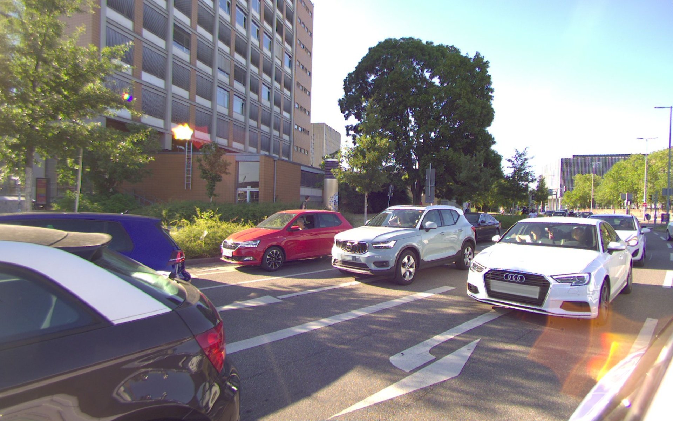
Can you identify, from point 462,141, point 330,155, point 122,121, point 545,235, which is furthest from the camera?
point 462,141

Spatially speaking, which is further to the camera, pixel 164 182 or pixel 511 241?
pixel 164 182

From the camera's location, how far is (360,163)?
14932 mm

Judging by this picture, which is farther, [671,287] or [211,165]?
[211,165]

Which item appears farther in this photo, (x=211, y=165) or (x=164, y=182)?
(x=164, y=182)

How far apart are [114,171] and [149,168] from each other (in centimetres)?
273

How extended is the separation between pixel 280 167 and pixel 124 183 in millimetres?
13608

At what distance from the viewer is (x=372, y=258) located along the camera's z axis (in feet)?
22.5

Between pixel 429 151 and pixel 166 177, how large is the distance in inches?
913

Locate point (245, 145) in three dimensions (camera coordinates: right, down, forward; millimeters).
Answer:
(-11337, -7742, 45868)

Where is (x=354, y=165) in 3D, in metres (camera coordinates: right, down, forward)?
(0.99, -1.75, 15.59)

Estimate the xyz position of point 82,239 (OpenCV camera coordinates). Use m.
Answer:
(-1.24, 0.16, 1.72)

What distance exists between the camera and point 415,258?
7.23 m

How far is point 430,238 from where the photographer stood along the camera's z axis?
7648mm

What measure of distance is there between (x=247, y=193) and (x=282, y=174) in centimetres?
360

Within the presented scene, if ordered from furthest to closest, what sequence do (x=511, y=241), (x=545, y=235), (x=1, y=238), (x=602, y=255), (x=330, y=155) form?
(x=330, y=155) → (x=545, y=235) → (x=511, y=241) → (x=602, y=255) → (x=1, y=238)

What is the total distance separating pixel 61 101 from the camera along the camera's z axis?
7.72 meters

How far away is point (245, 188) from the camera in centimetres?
2796

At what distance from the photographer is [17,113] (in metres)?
7.17

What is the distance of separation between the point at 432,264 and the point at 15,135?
9338 mm

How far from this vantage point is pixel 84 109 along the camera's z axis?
8.86 m

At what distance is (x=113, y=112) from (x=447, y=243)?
31.8ft

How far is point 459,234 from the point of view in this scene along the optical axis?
862 cm
